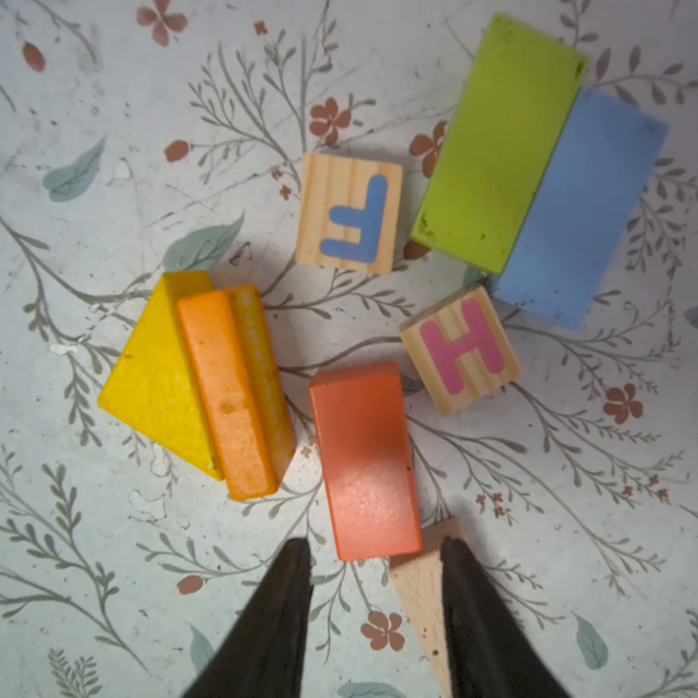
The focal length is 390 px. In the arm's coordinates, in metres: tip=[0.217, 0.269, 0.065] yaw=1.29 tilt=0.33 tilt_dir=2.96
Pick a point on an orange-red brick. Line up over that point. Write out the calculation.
Orange-red brick: at (363, 483)
Spot straight below the gripper: (375, 487)
Gap right in the picture ~ -0.004 m
Gap up in the picture ~ 0.002 m
Picture right, in the arm's axes = (cos(yaw), sin(yaw)) = (cos(1.29), sin(1.29)) = (0.277, 0.961)
Picture up, in the arm's axes = (-sin(yaw), cos(yaw)) = (-0.961, 0.277)
Move = gap right * picture right + gap up * picture up = -0.004 * (0.277, 0.961) + 0.002 * (-0.961, 0.277) = (-0.003, -0.003) m
Target = tip + move = (0.217, 0.269) + (-0.003, -0.003) = (0.214, 0.266) m
Length of the move = sqrt((-0.003)**2 + (-0.003)**2) = 0.004 m
Lined up before the move (within 0.02 m)? 0.004 < 0.02, so yes
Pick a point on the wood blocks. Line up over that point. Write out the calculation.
Wood blocks: at (369, 423)
Spot straight below the gripper: (375, 487)
Gap right in the picture ~ -0.002 m
Gap up in the picture ~ 0.021 m
Picture right, in the arm's axes = (cos(yaw), sin(yaw)) = (cos(1.29), sin(1.29)) = (0.277, 0.961)
Picture up, in the arm's axes = (-sin(yaw), cos(yaw)) = (-0.961, 0.277)
Move = gap right * picture right + gap up * picture up = -0.002 * (0.277, 0.961) + 0.021 * (-0.961, 0.277) = (-0.021, 0.004) m
Target = tip + move = (0.217, 0.269) + (-0.021, 0.004) = (0.196, 0.273) m
Length of the move = sqrt((-0.021)**2 + 0.004**2) = 0.021 m
Lined up before the move (within 0.02 m)? 0.021 >= 0.02, so no
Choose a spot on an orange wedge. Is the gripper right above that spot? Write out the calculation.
Orange wedge: at (225, 392)
Spot straight below the gripper: (375, 487)
Gap right in the picture ~ -0.042 m
Gap up in the picture ~ 0.035 m
Picture right, in the arm's axes = (cos(yaw), sin(yaw)) = (cos(1.29), sin(1.29)) = (0.277, 0.961)
Picture up, in the arm's axes = (-sin(yaw), cos(yaw)) = (-0.961, 0.277)
Move = gap right * picture right + gap up * picture up = -0.042 * (0.277, 0.961) + 0.035 * (-0.961, 0.277) = (-0.045, -0.031) m
Target = tip + move = (0.217, 0.269) + (-0.045, -0.031) = (0.172, 0.238) m
Length of the move = sqrt((-0.045)**2 + (-0.031)**2) = 0.055 m
Lined up (within 0.02 m)? 0.055 >= 0.02, so no
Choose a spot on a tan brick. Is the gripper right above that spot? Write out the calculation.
Tan brick: at (419, 595)
Spot straight below the gripper: (375, 487)
Gap right in the picture ~ 0.015 m
Gap up in the picture ~ -0.038 m
Picture right, in the arm's axes = (cos(yaw), sin(yaw)) = (cos(1.29), sin(1.29)) = (0.277, 0.961)
Picture up, in the arm's axes = (-sin(yaw), cos(yaw)) = (-0.961, 0.277)
Move = gap right * picture right + gap up * picture up = 0.015 * (0.277, 0.961) + (-0.038) * (-0.961, 0.277) = (0.041, 0.004) m
Target = tip + move = (0.217, 0.269) + (0.041, 0.004) = (0.258, 0.273) m
Length of the move = sqrt(0.041**2 + 0.004**2) = 0.041 m
Lined up (within 0.02 m)? 0.041 >= 0.02, so no
